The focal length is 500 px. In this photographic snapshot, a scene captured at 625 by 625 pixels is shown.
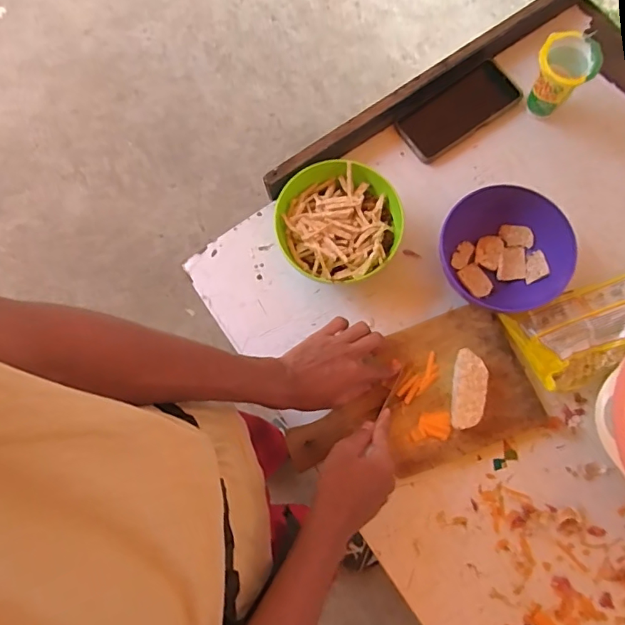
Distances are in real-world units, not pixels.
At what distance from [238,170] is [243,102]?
9.80 inches

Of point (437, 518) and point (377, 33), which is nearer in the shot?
point (437, 518)

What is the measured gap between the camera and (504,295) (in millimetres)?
608

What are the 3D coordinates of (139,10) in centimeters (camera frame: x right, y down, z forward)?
(-57.8, -100.8, 166.0)

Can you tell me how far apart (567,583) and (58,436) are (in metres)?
0.570

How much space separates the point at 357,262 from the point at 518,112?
0.323 meters

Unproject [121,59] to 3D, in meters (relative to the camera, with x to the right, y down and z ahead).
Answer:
(-0.619, -0.820, 1.615)

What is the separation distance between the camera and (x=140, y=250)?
4.892ft

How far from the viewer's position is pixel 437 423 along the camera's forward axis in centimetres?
58.7

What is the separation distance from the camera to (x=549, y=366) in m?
0.578

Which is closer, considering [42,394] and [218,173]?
[42,394]

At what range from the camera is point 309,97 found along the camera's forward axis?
1.542 metres

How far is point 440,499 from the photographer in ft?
1.923

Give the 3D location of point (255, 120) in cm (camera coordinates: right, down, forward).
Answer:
(-17.5, -59.1, 153.2)

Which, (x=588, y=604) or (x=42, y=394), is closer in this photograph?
(x=42, y=394)

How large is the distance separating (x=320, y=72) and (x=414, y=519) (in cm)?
140.8

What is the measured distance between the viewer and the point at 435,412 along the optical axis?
0.592m

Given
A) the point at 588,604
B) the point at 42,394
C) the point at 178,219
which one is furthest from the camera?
the point at 178,219

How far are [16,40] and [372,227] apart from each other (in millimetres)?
1719

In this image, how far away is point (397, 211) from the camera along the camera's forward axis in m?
0.617

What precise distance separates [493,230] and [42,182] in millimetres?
1426

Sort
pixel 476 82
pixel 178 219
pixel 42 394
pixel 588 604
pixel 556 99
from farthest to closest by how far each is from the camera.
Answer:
1. pixel 178 219
2. pixel 476 82
3. pixel 556 99
4. pixel 588 604
5. pixel 42 394

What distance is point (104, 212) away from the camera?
60.22 inches
